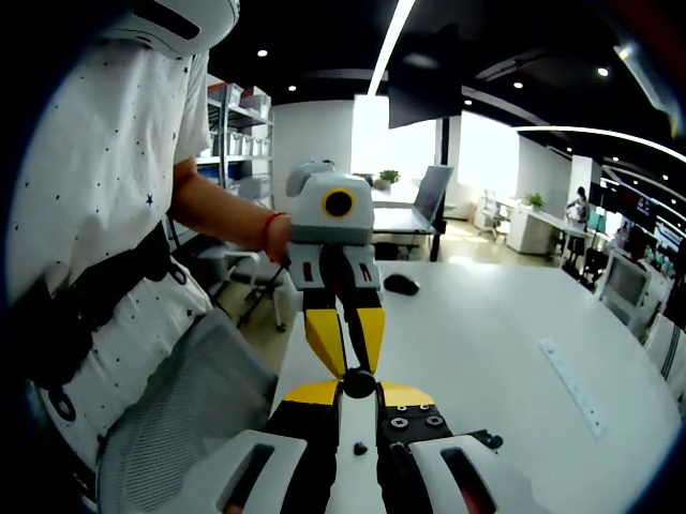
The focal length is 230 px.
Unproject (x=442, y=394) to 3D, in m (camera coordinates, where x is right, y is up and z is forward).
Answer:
(0.147, -0.201, 0.321)

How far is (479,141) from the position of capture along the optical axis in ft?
12.042

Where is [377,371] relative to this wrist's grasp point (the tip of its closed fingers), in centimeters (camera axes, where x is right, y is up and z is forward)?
(3.9, -10.8, 24.8)

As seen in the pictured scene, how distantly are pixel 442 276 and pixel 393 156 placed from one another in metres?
3.853

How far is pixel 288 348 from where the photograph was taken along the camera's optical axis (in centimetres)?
41.1

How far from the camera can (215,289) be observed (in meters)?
1.621

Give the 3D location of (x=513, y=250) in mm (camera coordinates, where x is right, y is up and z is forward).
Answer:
(2830, 427, 3284)

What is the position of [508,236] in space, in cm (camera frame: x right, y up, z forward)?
(281.8, 69.4, 340.8)

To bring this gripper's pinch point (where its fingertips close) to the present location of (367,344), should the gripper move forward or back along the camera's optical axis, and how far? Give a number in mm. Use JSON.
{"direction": "forward", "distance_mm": 34}

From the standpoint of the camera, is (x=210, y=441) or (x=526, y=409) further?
(x=526, y=409)

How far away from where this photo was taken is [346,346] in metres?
0.424

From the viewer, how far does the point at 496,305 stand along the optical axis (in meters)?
0.546

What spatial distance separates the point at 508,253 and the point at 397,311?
3609 mm

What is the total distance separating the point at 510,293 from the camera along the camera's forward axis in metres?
0.602

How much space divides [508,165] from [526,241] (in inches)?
83.59

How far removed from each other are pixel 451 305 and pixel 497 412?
1.039ft

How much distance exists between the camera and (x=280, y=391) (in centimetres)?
32.3

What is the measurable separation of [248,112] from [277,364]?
95.23 inches

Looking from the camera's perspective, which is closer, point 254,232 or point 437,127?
point 254,232

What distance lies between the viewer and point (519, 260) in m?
2.876

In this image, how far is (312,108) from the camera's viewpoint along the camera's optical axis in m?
3.320

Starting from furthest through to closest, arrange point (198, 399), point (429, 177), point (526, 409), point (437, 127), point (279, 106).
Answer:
1. point (437, 127)
2. point (279, 106)
3. point (429, 177)
4. point (526, 409)
5. point (198, 399)

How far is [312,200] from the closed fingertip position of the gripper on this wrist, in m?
0.143

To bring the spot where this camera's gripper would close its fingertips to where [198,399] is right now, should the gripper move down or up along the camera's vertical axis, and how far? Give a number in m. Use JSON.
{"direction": "down", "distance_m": 0.102}

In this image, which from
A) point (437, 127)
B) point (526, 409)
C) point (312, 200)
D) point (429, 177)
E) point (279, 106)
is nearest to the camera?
point (312, 200)

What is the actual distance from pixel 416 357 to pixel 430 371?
41 millimetres

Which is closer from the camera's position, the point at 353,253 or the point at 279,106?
the point at 353,253
